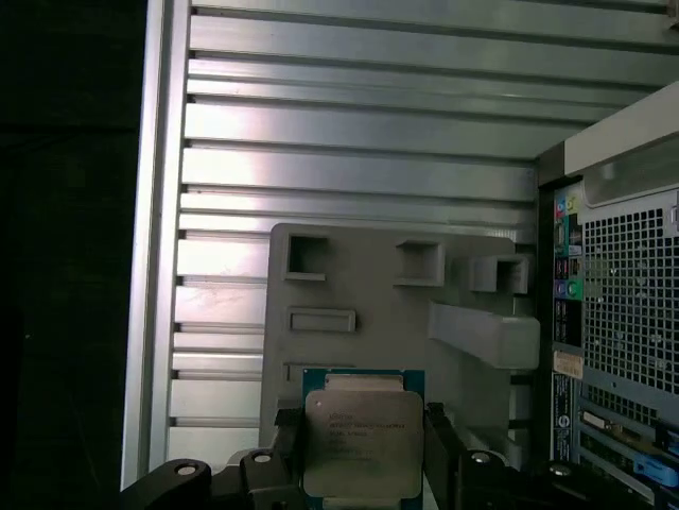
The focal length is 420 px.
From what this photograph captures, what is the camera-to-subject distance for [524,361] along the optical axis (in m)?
0.229

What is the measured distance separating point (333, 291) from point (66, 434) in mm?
1165

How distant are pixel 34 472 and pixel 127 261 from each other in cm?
62.1

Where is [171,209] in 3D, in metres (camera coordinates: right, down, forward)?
(-0.143, -0.043, 0.363)

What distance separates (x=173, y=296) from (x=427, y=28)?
0.335 meters

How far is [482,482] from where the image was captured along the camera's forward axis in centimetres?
10.2

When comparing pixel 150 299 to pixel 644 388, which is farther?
pixel 150 299

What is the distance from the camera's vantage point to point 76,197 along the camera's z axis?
1.156 m

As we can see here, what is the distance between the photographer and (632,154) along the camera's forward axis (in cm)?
28.0

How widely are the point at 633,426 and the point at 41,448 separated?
138.2cm

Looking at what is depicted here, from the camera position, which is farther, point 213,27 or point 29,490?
point 29,490

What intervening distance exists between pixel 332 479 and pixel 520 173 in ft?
1.094

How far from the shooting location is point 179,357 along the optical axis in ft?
1.176

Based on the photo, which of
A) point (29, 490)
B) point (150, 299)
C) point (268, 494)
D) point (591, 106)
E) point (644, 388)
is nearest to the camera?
point (268, 494)

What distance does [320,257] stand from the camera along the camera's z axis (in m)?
0.364

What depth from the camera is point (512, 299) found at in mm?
376

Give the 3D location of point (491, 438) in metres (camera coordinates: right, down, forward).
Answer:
(0.135, 0.156, 0.366)

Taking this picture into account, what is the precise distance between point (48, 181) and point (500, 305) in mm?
1248

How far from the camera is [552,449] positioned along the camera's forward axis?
0.363 meters

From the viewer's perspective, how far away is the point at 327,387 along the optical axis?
0.154m

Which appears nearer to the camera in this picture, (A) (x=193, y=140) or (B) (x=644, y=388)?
(B) (x=644, y=388)

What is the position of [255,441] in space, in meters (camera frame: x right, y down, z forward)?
(-0.070, 0.155, 0.359)

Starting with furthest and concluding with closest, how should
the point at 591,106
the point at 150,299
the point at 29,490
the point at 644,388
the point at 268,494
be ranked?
the point at 29,490 → the point at 591,106 → the point at 150,299 → the point at 644,388 → the point at 268,494
